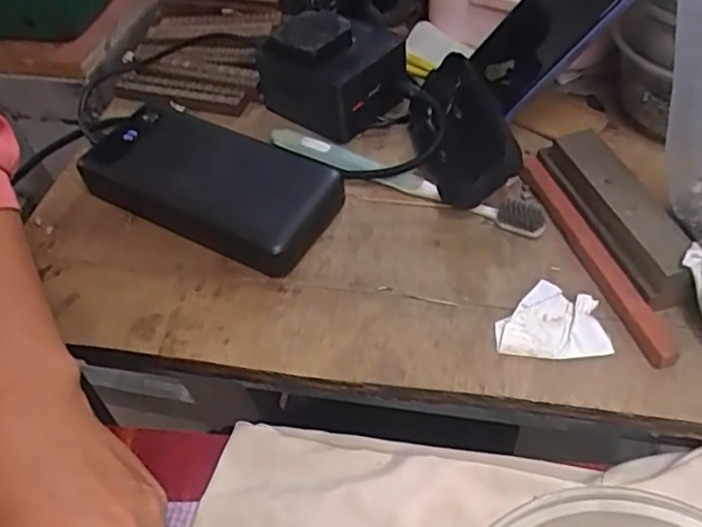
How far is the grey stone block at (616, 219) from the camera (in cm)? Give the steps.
Edges: (566, 135), (692, 302)
True size ≈ 11.3 cm
Size in pixels = √((692 − 566)² + (302 − 135)²) = 209 px
Focal length ≈ 640 px
Distance = focal length × true size ÷ size in pixels = 640 × 11.3 ÷ 209 = 34.6 cm
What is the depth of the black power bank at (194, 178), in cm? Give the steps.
Edges: (106, 136), (323, 232)
True size ≈ 14.3 cm
Size in pixels = √((323 − 106)² + (232 − 136)²) = 237 px
Distance = focal length × true size ÷ size in pixels = 640 × 14.3 ÷ 237 = 38.6 cm
